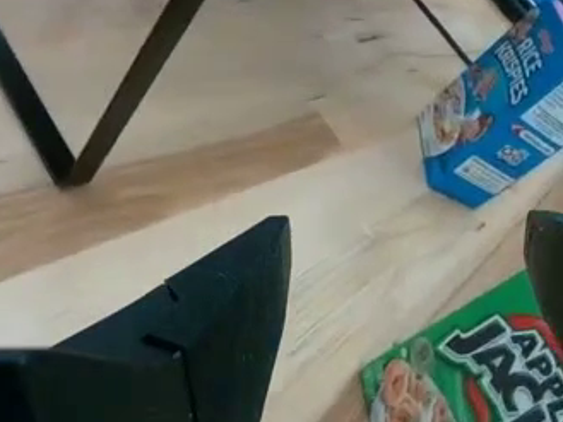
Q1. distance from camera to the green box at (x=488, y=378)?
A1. Approximately 7 inches.

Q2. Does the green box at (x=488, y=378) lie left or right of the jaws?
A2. Right.

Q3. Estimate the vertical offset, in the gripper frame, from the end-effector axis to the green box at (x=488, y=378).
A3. Down by 3 inches.

